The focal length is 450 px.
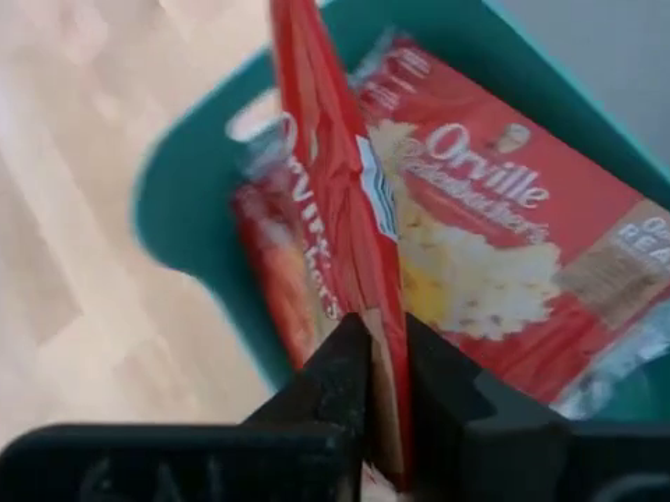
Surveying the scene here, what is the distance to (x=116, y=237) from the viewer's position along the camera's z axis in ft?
1.121

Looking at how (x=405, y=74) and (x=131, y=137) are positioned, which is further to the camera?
(x=131, y=137)

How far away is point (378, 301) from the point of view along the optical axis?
88 mm

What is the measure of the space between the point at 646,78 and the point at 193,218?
0.953 ft

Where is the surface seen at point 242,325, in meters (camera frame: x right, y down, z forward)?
(-0.048, 0.039, 0.235)

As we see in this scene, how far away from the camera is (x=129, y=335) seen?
324 millimetres

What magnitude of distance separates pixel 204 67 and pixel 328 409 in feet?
1.144

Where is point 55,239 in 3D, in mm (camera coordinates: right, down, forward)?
(-223, -9, 354)

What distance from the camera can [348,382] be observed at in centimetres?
7.0

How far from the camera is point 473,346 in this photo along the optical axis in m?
0.159

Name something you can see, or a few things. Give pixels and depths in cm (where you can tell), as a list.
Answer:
- teal basket [193, 188]: 23.0 cm
- popcorn bag [332, 222]
- packets [508, 265]: 16.2 cm

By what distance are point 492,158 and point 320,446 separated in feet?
0.526

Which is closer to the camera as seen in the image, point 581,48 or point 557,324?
point 557,324

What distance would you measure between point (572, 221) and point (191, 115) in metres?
0.163

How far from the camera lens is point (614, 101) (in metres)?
0.289

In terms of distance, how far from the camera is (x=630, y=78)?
0.950 feet

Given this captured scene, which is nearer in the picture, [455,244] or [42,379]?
[455,244]

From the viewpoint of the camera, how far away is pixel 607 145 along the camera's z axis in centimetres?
17.0
